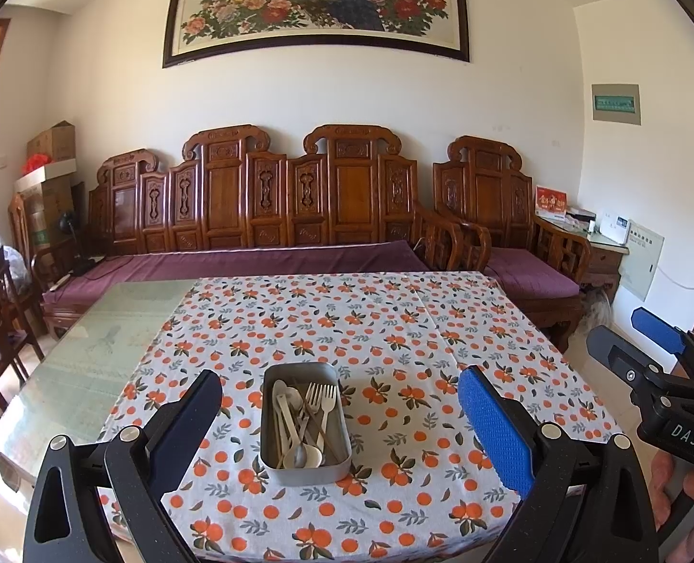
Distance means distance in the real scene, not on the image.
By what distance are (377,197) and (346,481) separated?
140.3cm

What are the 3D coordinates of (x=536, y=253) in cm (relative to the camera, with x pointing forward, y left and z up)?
(156.1, -117.8, 17.7)

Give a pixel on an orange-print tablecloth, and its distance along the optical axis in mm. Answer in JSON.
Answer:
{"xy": [389, 325], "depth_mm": 703}

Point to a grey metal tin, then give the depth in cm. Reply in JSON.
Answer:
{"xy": [306, 460], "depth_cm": 35.9}

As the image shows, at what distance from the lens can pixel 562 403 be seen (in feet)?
1.44

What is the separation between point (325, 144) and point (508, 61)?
1.36 m

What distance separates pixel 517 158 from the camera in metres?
1.51

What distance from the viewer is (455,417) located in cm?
44.7

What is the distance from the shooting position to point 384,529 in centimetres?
27.4

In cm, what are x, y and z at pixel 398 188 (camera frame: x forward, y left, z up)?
(153.3, -28.1, 50.7)

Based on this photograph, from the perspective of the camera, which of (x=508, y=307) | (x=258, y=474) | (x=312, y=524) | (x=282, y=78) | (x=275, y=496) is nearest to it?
(x=312, y=524)

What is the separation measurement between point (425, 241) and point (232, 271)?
91.0 cm

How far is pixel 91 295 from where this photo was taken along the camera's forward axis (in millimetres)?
979

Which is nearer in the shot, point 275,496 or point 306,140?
point 275,496

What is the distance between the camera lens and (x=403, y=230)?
5.204 ft

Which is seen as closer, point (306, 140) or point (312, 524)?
point (312, 524)

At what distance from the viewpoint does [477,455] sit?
370mm

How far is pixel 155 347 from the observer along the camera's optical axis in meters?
0.58

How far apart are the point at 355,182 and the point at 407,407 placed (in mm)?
1279
